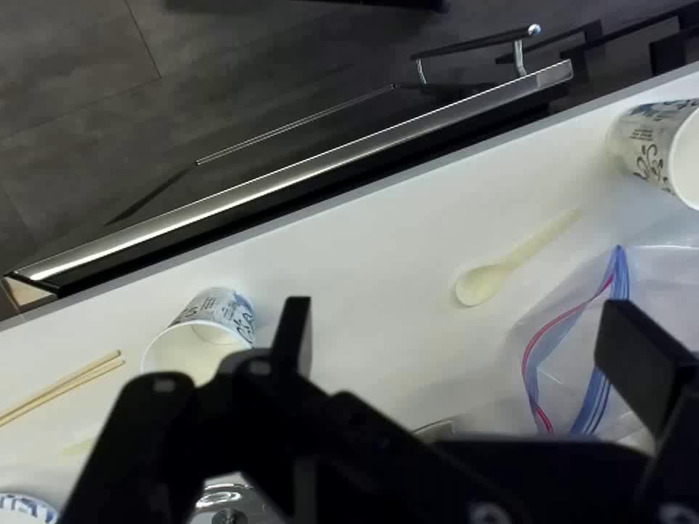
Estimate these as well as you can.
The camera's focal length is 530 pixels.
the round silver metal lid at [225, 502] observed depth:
58 centimetres
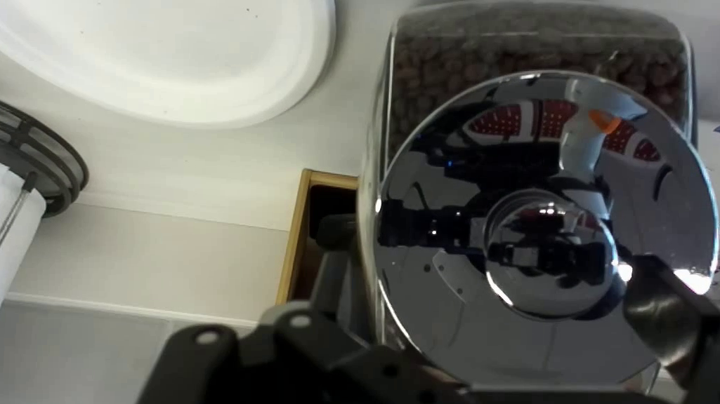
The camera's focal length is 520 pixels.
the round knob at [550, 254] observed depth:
18 centimetres
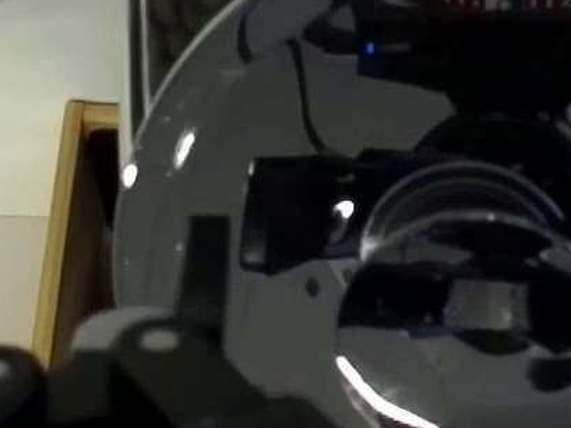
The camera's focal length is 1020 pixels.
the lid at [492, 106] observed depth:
18 centimetres
